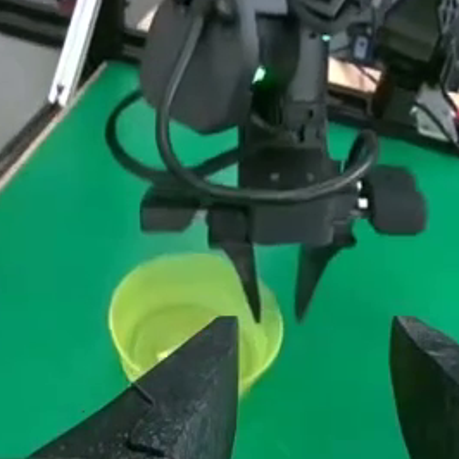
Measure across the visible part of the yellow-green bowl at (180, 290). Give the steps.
Actual size ≈ 12.3 cm
Opposite edges: (109, 309), (282, 331)
Apparent size = sqrt((282 - 109)^2 + (331 - 309)^2) = 174 px
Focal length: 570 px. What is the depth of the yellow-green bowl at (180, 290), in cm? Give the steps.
Distance = focal length * actual size / apparent size = 570 * 12.3 / 174 = 40.3 cm
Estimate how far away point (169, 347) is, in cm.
42.8
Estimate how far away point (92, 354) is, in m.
0.418
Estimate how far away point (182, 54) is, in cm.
25.7
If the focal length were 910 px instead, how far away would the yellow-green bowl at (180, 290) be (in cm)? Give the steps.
Distance = focal length * actual size / apparent size = 910 * 12.3 / 174 = 64.3 cm
